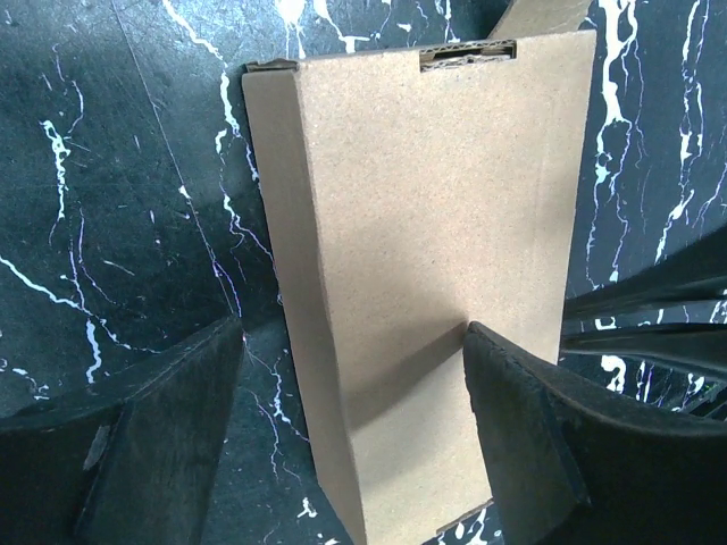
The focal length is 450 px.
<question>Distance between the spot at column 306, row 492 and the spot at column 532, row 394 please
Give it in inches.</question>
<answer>6.4 in</answer>
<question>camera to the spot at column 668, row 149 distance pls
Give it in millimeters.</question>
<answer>238 mm</answer>
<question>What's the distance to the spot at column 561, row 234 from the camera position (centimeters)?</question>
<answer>15.1 cm</answer>
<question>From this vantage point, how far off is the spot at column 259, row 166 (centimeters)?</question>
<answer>14.4 cm</answer>
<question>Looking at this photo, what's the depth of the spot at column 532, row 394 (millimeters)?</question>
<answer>89 mm</answer>
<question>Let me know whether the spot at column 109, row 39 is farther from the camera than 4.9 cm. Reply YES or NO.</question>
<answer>YES</answer>
